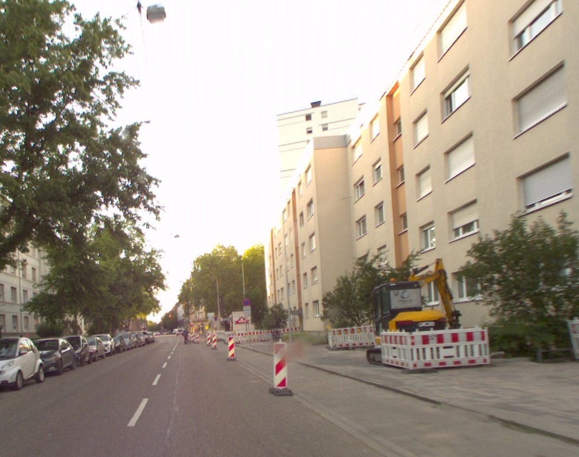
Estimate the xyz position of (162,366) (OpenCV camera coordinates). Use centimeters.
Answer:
(-531, 563, 1856)

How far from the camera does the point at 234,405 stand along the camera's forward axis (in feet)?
29.3

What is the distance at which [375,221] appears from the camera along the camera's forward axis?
3409 centimetres

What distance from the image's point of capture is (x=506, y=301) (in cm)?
1514

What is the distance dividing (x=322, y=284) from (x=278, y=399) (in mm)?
28232

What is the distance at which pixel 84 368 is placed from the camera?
722 inches

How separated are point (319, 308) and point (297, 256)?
36.4 ft

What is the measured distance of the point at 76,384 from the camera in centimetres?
1211

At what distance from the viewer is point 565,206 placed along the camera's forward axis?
56.8ft

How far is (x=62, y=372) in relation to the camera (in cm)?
1594

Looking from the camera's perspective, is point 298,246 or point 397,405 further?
point 298,246

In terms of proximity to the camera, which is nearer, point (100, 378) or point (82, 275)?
point (100, 378)

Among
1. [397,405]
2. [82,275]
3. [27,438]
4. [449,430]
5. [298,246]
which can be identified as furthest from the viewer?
[298,246]

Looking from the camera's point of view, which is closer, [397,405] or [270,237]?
[397,405]

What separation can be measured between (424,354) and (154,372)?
8886 mm

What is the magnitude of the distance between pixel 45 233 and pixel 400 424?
2197 centimetres

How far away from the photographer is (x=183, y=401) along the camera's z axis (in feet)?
30.8

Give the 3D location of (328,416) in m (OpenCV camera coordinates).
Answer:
(0.66, 3.14, 7.93)

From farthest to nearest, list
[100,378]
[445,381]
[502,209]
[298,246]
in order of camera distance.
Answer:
1. [298,246]
2. [502,209]
3. [100,378]
4. [445,381]

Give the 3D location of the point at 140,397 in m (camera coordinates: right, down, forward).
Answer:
(-3.32, 3.70, 9.71)

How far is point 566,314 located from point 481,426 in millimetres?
8343

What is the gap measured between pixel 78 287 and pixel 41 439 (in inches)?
1313

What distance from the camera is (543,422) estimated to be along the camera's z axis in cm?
678
